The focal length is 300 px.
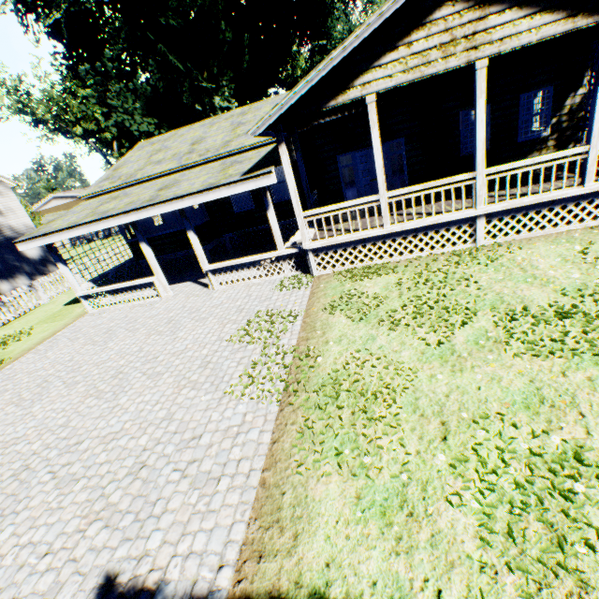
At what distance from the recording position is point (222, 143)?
13039 mm

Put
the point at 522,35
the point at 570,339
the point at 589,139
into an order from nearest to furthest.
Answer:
the point at 570,339, the point at 522,35, the point at 589,139

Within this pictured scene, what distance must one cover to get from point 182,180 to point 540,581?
12793 mm

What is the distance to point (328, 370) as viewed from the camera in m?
5.61

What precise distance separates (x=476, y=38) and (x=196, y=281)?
11.6 metres

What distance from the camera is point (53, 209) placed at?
61.9 meters

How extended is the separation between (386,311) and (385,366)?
199 cm

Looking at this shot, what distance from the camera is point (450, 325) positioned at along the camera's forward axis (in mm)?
5844

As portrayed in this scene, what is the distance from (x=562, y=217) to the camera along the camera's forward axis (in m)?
9.10

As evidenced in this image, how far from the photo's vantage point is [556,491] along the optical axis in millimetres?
3055

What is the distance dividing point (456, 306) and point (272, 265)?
6.65m

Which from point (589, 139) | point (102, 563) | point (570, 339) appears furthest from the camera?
point (589, 139)

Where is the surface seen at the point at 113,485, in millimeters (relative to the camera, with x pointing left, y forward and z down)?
(2804, 4520, 2804)

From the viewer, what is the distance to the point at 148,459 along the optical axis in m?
4.80

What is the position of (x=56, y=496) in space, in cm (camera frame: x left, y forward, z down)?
(373, 460, 303)

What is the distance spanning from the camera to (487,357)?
489cm

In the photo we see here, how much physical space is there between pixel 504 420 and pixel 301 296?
230 inches

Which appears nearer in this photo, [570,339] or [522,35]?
[570,339]

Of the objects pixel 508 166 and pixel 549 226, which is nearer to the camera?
pixel 508 166

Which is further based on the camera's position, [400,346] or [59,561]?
[400,346]

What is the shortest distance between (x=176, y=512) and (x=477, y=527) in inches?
139

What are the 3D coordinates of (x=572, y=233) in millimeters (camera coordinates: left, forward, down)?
(-7309, 8023, -1768)

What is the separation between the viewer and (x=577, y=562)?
101 inches
